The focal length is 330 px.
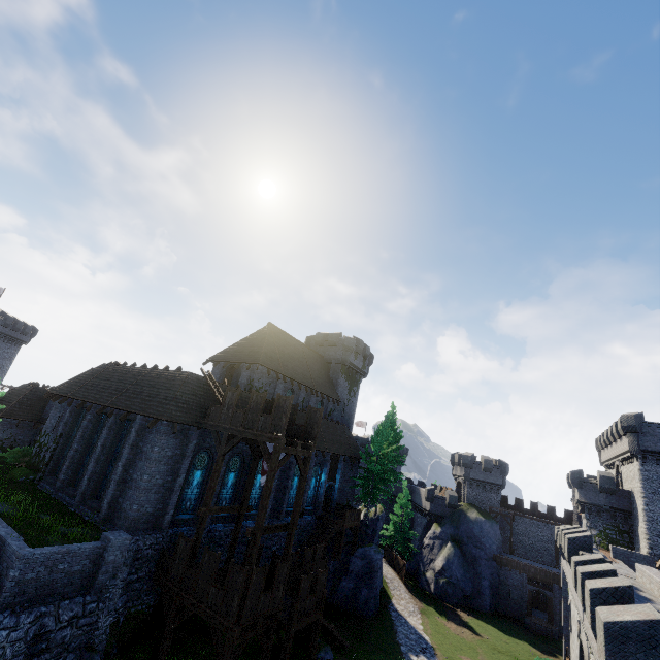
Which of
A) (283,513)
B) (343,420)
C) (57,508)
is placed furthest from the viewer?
(343,420)

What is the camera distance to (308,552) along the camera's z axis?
24.0 meters

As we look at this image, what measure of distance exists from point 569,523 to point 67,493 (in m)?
57.6

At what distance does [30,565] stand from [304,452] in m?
12.3

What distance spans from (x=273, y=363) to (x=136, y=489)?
1534 cm

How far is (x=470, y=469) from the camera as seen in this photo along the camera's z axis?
161 ft

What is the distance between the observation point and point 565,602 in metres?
31.6

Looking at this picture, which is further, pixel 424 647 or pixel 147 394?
pixel 424 647

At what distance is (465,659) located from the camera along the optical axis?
92.0 feet

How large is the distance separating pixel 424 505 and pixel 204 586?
4450 cm

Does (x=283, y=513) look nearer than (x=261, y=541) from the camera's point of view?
No

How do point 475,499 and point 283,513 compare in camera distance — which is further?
point 475,499

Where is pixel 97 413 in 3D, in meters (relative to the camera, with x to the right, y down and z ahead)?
(-15.43, 5.51, 21.89)

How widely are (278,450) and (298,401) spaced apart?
1772 cm

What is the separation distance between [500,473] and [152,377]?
161 ft

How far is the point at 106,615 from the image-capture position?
15.1 metres

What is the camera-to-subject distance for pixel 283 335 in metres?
36.7

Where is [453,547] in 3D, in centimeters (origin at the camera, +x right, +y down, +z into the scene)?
(1596, 2812, 4275)

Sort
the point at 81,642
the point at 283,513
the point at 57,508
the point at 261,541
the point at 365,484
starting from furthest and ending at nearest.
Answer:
the point at 365,484, the point at 283,513, the point at 261,541, the point at 57,508, the point at 81,642

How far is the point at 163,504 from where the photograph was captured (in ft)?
62.4

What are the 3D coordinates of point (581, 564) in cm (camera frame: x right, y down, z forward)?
(1237, 1155, 1625)

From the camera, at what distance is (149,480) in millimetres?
18312

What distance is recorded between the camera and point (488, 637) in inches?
1277
